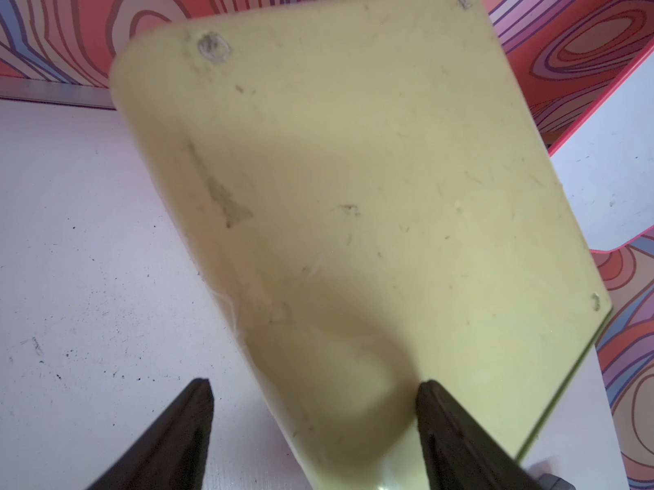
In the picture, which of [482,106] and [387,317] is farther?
[482,106]

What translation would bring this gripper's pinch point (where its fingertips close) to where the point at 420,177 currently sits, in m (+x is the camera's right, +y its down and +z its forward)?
(0.039, -0.074, 0.015)

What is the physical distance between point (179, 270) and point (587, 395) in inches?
26.57

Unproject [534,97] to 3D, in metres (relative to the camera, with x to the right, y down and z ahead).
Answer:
(0.329, -0.220, 0.439)

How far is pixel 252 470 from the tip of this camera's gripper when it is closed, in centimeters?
24.9

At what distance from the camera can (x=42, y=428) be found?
8.67 inches

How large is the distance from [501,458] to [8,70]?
0.441m

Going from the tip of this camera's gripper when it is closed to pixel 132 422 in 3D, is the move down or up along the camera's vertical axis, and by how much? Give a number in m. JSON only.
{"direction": "down", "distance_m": 0.099}

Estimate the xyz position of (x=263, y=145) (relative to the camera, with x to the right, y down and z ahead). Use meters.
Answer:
(-0.021, -0.030, 0.088)

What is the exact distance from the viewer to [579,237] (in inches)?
6.20

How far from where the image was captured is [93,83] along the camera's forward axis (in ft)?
0.925

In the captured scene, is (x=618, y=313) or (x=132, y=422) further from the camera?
(x=618, y=313)

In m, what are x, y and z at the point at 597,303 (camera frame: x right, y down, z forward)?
(0.151, 0.030, 0.156)

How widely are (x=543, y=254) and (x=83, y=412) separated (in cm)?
35.4

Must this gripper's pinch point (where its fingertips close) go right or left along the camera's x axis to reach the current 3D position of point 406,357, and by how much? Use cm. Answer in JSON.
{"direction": "right", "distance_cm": 2.9}

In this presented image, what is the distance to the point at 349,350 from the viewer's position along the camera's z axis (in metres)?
0.086

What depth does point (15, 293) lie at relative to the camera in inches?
8.91

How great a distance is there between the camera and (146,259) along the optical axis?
266 mm

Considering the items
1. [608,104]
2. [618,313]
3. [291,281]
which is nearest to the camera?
[291,281]

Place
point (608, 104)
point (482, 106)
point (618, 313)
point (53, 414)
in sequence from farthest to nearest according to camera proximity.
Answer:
point (618, 313) > point (608, 104) > point (53, 414) > point (482, 106)

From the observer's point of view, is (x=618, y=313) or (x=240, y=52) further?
(x=618, y=313)

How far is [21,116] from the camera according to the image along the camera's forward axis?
245 millimetres

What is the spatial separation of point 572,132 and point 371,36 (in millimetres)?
281

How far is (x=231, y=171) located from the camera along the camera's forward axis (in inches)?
3.24

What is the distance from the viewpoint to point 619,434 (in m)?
0.551

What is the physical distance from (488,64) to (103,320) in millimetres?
341

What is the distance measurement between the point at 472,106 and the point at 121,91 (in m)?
0.142
